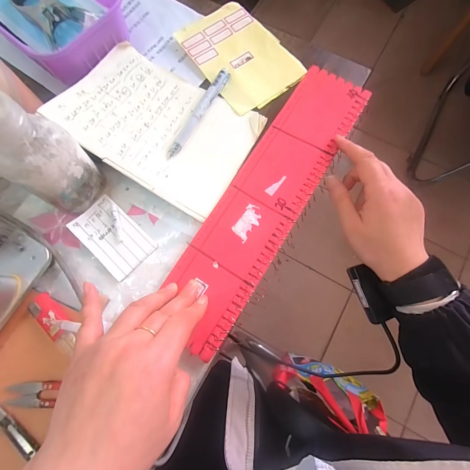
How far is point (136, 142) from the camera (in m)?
0.298
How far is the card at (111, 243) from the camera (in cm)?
28.9
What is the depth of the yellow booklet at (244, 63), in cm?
33.9
